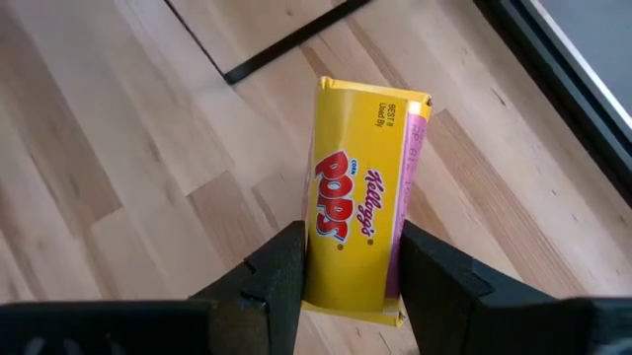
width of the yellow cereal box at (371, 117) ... 30 mm.
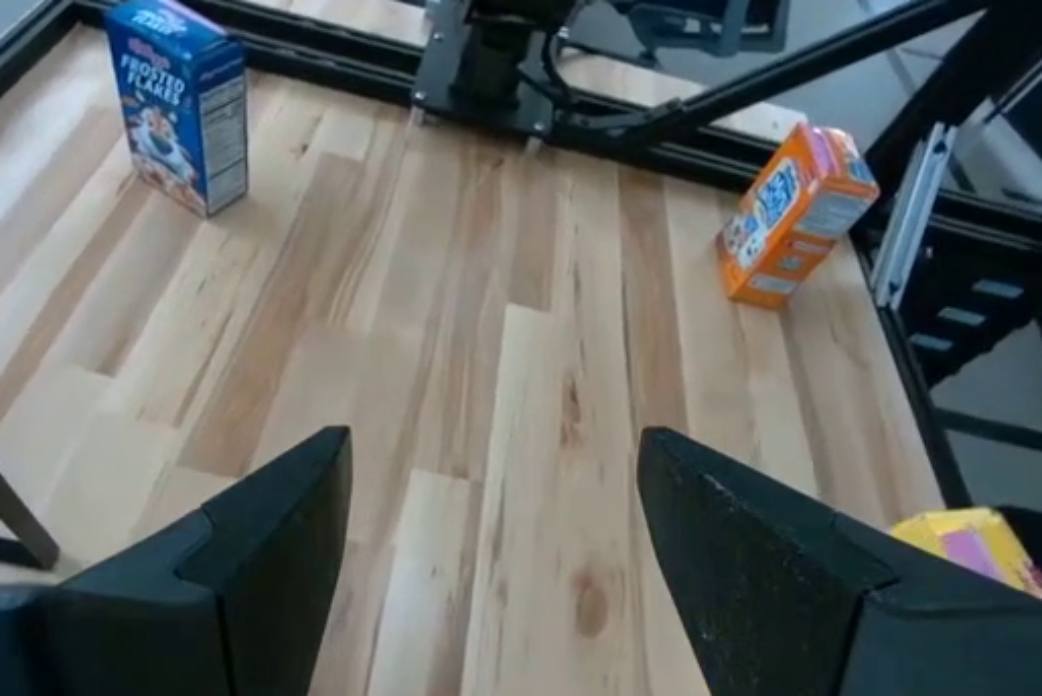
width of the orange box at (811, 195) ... 79 mm.
